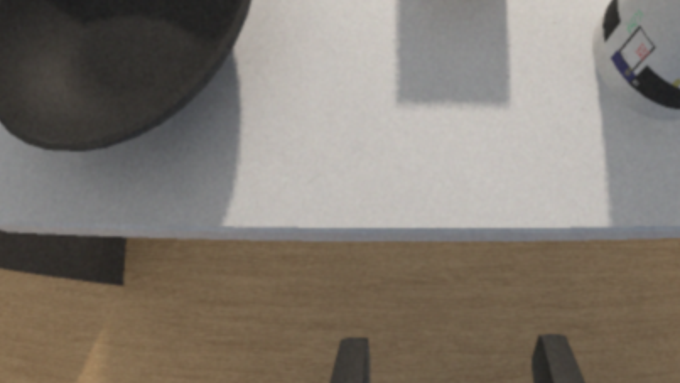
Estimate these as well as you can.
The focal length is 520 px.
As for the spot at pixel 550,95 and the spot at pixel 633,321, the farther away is the spot at pixel 633,321.
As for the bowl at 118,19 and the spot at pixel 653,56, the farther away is the bowl at 118,19.
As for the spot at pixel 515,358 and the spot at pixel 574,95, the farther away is the spot at pixel 515,358.
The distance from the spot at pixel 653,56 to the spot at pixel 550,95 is 53 millimeters.
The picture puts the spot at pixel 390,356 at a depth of 800 millimeters.
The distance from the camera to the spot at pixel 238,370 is 818 millimeters.
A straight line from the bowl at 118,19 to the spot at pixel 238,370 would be 693 millimeters long.
